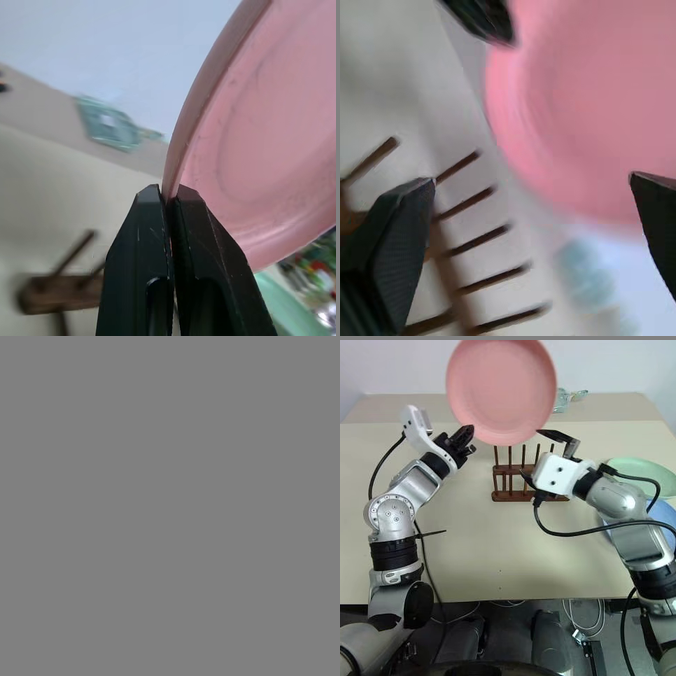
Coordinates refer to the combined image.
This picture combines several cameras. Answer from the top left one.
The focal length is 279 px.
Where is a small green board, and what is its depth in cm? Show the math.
Position in the image: (111, 127)
Endpoints: (78, 111), (140, 142)
Size in the image = sqrt((140 - 78)**2 + (142 - 111)**2) = 69 px
Real size ~ 14.5 cm
Distance = focal length * real size / size in the image = 279 * 14.5 / 69 = 58.6 cm
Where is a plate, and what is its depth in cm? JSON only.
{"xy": [278, 139], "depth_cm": 13.5}
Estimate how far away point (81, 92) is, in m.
0.61
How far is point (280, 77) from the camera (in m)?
0.11
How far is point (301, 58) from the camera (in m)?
0.11
